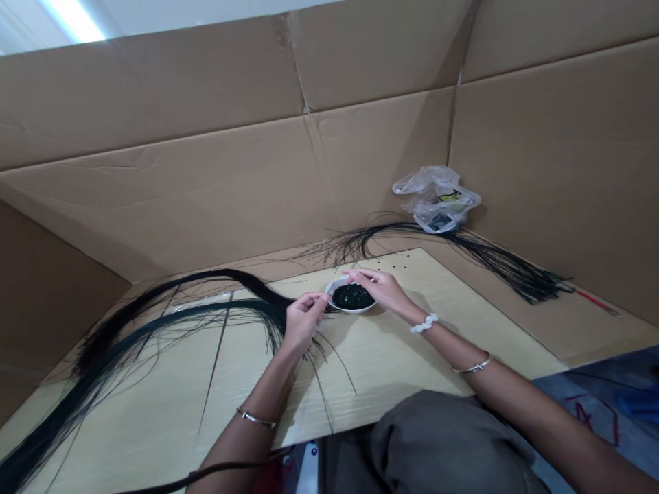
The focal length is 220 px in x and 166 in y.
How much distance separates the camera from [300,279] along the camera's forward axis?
57.3 cm

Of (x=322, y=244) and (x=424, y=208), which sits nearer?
(x=424, y=208)

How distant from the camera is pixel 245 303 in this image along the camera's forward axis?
1.744ft

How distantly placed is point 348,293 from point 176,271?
1.948 ft

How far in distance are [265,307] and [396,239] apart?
0.447 metres

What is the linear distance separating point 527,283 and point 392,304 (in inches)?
12.63

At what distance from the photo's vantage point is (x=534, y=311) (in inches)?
14.86

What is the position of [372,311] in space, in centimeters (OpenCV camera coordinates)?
(9.1, 18.1, 44.6)

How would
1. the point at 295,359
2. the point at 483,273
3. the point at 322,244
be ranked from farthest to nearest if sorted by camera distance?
the point at 322,244 > the point at 483,273 > the point at 295,359

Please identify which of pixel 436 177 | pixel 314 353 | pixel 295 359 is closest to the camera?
pixel 295 359

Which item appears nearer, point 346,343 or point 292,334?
point 292,334

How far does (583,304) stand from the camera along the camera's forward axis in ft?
1.228

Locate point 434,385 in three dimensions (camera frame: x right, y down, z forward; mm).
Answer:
(152, 267, 305)

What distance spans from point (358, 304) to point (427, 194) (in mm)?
502

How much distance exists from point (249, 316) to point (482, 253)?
0.605m

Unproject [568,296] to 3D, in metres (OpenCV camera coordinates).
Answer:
(0.447, 0.124, 0.392)

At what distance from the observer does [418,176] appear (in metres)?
0.588

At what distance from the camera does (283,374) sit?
31.0 centimetres

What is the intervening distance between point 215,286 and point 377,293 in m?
0.483

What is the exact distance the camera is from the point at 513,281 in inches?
17.24

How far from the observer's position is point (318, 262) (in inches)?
24.46

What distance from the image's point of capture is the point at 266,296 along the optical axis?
0.529 meters

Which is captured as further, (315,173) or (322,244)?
(322,244)
